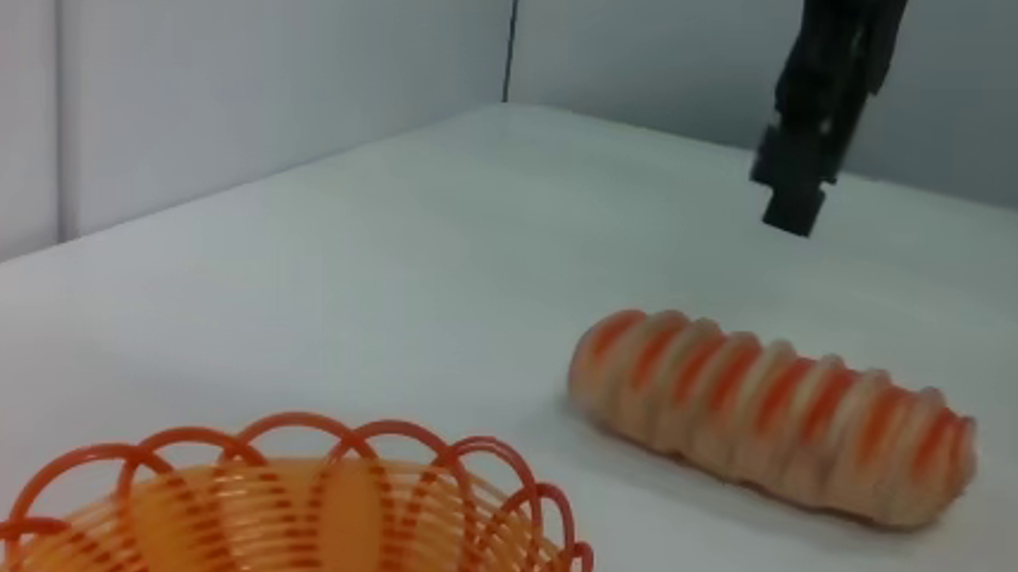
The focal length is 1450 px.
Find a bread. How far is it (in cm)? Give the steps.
Location: (818, 432)
Edge pixels: (575, 350), (969, 481)
Span in the image = √((969 - 575)² + (481 - 350)²) = 415 px
Physical span ≈ 14.3 cm
Depth = focal length × physical span / span in the image = 1450 × 14.3 / 415 = 50.0 cm
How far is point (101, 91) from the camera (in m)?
0.666
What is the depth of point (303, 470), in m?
0.416
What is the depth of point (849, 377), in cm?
50.5
